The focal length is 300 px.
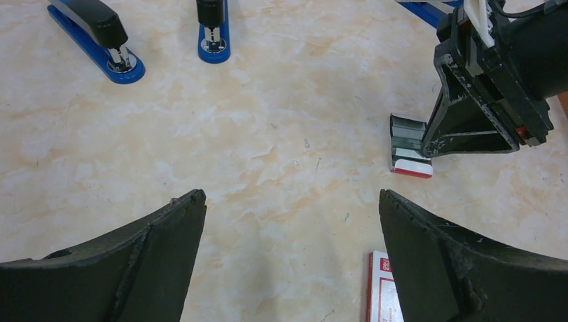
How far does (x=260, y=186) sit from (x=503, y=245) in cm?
20.9

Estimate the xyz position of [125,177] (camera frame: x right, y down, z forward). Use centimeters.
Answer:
(-13.8, 1.5, 26.5)

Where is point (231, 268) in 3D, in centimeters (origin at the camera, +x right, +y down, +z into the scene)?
(-4.1, 8.3, 23.7)

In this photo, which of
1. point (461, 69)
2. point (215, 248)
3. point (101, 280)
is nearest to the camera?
point (101, 280)

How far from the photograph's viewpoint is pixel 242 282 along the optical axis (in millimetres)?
232

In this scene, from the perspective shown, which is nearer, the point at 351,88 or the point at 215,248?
the point at 215,248

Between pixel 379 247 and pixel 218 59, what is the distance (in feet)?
0.850

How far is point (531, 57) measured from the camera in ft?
0.585

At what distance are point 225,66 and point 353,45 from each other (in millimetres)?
168

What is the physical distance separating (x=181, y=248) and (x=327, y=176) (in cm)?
18.8

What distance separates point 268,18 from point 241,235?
11.38 inches

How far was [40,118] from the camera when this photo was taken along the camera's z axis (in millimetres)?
286

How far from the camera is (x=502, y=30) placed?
0.624 feet

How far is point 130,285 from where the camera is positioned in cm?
8.1

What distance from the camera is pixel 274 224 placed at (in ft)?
0.845

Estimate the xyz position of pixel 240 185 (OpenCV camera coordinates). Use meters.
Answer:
(-0.039, 0.022, 0.273)

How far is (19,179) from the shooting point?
25.5 cm

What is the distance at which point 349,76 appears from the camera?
1.175ft

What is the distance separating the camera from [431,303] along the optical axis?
94 mm

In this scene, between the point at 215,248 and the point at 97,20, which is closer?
the point at 215,248

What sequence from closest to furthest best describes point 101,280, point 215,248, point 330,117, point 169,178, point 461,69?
point 101,280
point 461,69
point 215,248
point 169,178
point 330,117

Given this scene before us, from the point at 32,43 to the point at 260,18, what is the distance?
259mm

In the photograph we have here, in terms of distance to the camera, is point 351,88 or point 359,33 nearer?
point 351,88
